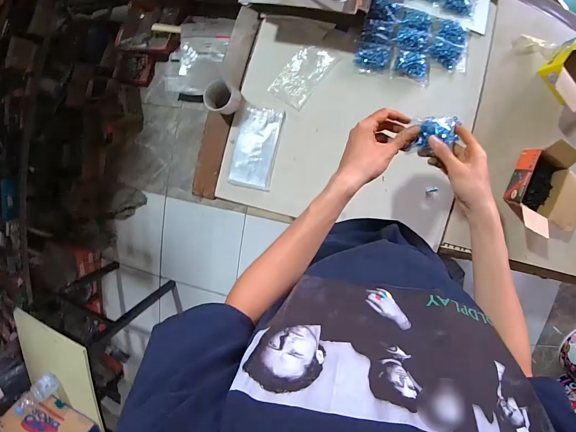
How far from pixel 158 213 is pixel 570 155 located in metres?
1.597

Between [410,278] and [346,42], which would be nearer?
[410,278]

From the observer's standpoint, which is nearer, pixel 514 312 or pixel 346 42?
pixel 514 312

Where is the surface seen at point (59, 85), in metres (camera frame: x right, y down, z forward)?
(-1.183, -0.640, 1.335)

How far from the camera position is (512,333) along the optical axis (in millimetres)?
350

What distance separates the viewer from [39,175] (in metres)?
1.395

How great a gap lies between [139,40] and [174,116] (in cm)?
43.5

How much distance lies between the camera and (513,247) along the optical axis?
620 millimetres

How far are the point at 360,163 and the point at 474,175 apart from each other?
0.519 feet

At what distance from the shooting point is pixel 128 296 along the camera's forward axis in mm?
1658

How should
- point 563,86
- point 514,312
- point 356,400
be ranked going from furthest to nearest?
point 563,86, point 514,312, point 356,400

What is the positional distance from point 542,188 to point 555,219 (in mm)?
72

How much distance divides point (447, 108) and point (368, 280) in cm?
43.7

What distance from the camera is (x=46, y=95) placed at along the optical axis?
133.2cm

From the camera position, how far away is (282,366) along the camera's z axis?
0.746 ft

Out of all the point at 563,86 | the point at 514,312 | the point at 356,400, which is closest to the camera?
the point at 356,400

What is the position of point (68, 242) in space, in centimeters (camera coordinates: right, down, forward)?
(-110.6, 12.4, 143.6)

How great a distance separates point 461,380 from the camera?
0.221 meters

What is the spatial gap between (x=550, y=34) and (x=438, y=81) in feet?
1.120

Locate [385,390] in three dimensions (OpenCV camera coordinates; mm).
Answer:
(63, 121, 206)

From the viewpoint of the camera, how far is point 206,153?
0.679m

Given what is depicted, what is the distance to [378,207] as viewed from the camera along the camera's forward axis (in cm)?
65.7

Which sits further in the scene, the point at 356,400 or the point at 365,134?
the point at 365,134
